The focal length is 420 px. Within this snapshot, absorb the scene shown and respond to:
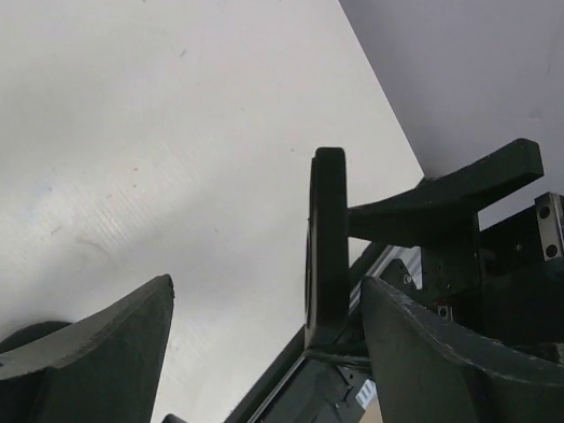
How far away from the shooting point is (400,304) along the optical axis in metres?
0.110

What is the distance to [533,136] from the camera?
2.077 feet

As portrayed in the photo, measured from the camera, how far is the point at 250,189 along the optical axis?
19.84 inches

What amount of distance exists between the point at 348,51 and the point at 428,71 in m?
0.134

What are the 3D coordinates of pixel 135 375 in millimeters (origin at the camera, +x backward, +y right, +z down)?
(-103, -37, 41)

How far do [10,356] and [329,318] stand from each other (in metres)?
0.101

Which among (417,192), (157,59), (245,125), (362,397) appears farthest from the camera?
(362,397)

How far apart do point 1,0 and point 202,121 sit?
0.206 meters

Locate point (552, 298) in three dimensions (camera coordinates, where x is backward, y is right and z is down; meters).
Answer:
(-0.188, 0.121, 0.039)

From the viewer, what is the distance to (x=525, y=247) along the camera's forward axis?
0.734 feet

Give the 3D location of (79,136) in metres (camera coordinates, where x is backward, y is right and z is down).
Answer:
(-0.392, -0.190, -0.070)

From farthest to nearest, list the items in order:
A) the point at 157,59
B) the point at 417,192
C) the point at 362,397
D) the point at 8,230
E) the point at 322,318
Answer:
the point at 362,397 > the point at 157,59 > the point at 8,230 > the point at 417,192 > the point at 322,318

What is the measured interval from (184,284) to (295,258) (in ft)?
0.506

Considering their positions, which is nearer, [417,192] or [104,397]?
[104,397]

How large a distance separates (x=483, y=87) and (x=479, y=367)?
25.86 inches

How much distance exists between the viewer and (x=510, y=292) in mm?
209

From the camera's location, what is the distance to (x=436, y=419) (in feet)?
0.255

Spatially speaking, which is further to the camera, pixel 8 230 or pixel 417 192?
pixel 8 230

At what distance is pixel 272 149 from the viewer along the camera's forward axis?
0.531 m

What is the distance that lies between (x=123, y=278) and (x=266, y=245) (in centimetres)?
17.4

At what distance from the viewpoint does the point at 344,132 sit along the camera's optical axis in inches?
24.24

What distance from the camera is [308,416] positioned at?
0.518 metres

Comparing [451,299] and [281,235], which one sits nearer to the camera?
[451,299]
